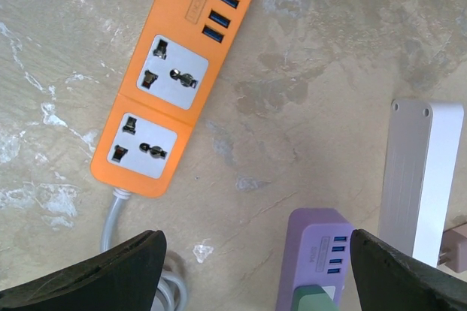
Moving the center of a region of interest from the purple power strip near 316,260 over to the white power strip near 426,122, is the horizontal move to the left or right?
right

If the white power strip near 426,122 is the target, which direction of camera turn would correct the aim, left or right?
right

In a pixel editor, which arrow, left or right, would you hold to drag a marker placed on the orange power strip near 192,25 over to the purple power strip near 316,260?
right

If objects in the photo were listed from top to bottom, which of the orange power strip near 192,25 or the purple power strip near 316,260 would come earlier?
the orange power strip

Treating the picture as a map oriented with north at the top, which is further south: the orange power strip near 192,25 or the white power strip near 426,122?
the white power strip

